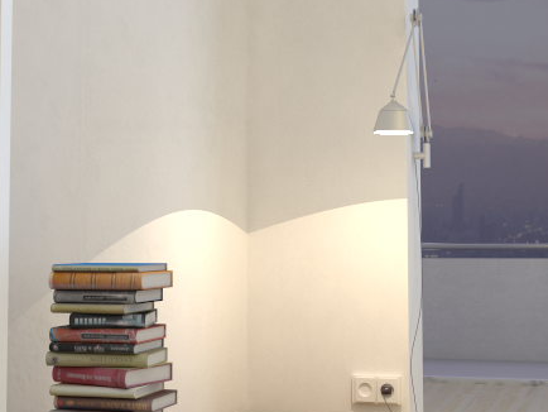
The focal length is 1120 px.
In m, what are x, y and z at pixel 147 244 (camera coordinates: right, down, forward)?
(-0.44, 0.13, 3.87)

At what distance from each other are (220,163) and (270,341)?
0.84 m

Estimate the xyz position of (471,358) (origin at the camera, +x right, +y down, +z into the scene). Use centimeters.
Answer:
(145, 112, 828)

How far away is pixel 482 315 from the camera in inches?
325

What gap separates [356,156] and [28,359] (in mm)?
2087

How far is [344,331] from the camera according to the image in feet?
15.7

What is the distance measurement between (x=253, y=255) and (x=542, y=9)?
886 cm

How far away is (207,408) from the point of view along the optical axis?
4426 millimetres

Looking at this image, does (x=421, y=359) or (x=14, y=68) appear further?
(x=421, y=359)

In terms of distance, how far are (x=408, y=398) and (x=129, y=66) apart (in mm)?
1901

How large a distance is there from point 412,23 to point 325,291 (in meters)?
1.20

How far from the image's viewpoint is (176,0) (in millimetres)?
4137

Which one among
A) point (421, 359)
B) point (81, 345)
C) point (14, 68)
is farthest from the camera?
point (421, 359)

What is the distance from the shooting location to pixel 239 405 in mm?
4795

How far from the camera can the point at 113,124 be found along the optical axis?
3605 millimetres

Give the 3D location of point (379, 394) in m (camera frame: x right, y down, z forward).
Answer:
(0.44, 0.78, 4.70)

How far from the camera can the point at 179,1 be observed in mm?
4174

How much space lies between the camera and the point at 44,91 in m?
3.17

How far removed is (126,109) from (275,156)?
1.28 meters

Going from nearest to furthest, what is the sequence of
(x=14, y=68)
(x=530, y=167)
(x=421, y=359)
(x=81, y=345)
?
1. (x=81, y=345)
2. (x=14, y=68)
3. (x=421, y=359)
4. (x=530, y=167)

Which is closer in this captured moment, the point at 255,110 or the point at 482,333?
the point at 255,110

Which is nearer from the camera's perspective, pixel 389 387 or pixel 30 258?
pixel 30 258

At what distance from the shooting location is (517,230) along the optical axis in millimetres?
12564
